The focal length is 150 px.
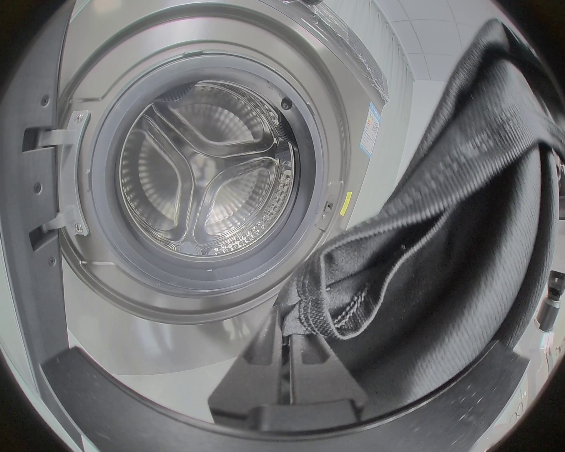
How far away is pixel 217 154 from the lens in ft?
1.25

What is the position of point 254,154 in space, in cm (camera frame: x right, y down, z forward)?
(-8.8, -22.1, 45.2)

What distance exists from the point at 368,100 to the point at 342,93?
90 millimetres

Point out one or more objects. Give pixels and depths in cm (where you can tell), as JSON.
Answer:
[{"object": "shiny drum", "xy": [200, 170], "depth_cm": 37.6}, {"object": "stitched hem", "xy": [311, 305]}]

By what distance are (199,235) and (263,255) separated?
29.5 cm

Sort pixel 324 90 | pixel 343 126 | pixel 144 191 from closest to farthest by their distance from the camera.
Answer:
pixel 324 90
pixel 343 126
pixel 144 191

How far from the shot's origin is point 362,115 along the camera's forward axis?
241mm

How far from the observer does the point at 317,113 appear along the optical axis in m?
0.20

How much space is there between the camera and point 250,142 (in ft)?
1.39

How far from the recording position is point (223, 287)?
225 millimetres

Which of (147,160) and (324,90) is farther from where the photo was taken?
(147,160)

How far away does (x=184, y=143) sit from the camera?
12.83 inches

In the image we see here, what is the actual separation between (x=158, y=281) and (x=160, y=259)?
0.04 m

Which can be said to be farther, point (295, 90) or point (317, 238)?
point (317, 238)

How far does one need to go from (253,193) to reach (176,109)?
33.4 centimetres

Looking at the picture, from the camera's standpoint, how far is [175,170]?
343mm

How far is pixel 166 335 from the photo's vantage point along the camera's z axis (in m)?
0.19

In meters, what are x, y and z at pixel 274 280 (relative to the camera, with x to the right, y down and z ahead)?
(-0.014, 0.110, 0.290)
